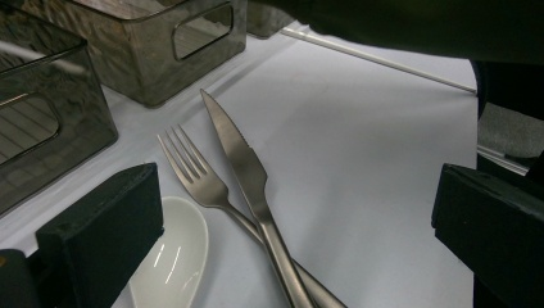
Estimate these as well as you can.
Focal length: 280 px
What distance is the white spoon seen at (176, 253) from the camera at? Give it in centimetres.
16.0 centimetres
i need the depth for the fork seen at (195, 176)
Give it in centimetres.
19.7 centimetres
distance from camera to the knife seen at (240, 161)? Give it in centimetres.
19.3 centimetres
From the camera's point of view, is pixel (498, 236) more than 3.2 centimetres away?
yep
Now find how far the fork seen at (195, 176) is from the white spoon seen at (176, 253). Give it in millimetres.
56 millimetres
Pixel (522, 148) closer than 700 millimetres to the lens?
nope
